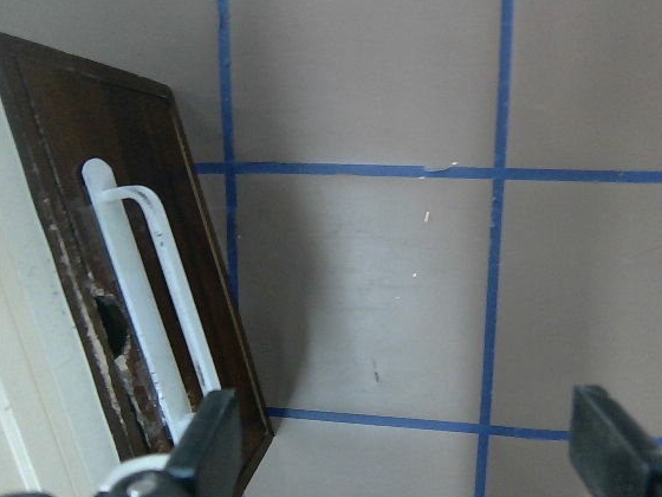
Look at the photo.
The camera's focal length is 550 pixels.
### From the tips of the fingers, how far is it to the handle? In m, please. Reply in plain English.
Something like 0.262 m.

